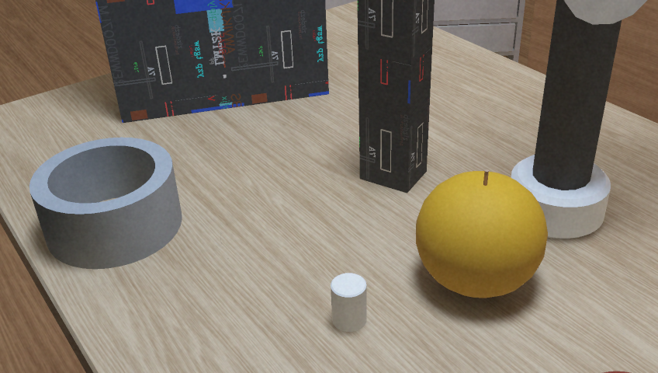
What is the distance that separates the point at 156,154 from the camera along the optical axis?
55.3 centimetres

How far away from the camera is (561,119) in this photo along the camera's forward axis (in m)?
0.490

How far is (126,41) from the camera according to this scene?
652 millimetres

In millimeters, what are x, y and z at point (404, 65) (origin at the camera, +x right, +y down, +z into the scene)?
(54, -85, 523)

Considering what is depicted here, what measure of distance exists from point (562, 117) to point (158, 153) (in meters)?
0.290

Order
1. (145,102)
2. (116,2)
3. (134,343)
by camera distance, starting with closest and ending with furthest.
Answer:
(134,343) → (116,2) → (145,102)

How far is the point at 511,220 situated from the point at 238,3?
1.121 feet

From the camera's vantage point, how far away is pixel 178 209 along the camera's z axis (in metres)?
0.555

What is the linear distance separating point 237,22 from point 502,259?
1.151 ft

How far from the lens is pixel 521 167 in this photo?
1.785 ft

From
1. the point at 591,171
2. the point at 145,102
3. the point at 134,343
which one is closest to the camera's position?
the point at 134,343

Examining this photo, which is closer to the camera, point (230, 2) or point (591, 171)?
point (591, 171)

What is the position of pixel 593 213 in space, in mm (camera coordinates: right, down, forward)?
(184, 19, 516)

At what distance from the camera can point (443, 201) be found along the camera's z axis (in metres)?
0.454

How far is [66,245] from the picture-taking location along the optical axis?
0.512 m

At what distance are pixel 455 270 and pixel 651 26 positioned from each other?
28.58 inches

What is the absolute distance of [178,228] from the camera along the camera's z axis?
0.553m

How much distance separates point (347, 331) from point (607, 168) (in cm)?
27.9

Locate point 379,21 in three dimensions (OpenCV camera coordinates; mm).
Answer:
(35, -115, 516)

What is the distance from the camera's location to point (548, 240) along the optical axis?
528 millimetres

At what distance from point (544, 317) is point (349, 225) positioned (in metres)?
0.157

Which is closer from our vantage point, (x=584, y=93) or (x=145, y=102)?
(x=584, y=93)
